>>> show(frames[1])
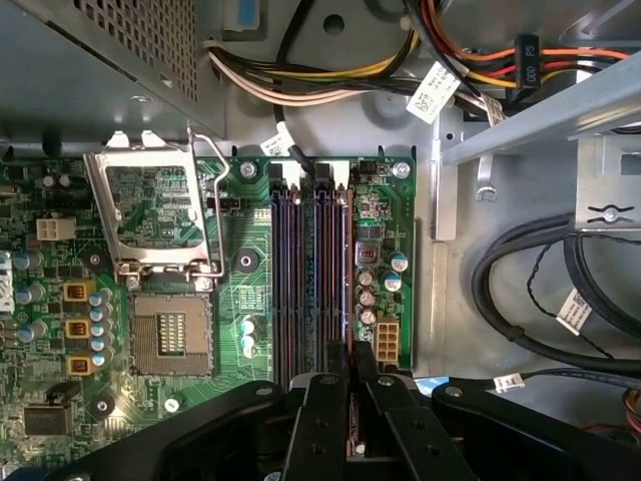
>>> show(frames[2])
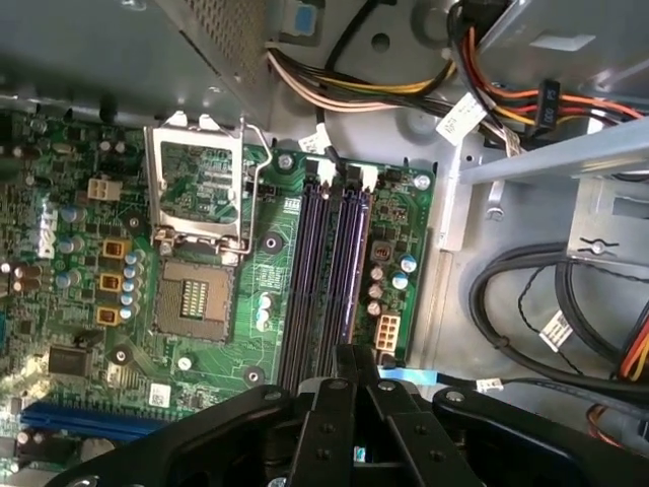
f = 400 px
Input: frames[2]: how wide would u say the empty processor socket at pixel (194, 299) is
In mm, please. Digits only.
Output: 40
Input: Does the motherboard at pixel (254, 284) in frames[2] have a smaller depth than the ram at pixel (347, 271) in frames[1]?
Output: No
